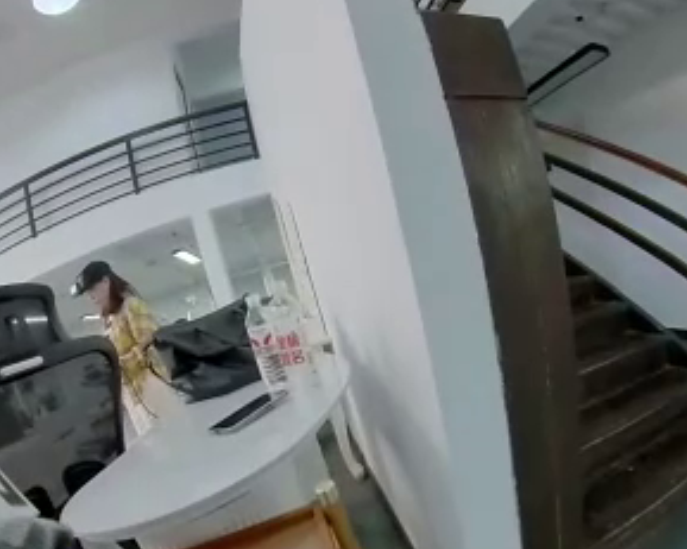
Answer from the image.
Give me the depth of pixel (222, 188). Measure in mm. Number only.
4015

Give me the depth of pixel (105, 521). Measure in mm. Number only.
324

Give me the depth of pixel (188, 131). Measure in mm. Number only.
4053

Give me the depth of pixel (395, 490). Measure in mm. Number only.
897

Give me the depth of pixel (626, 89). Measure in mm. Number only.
2104

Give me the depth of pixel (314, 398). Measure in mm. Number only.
600

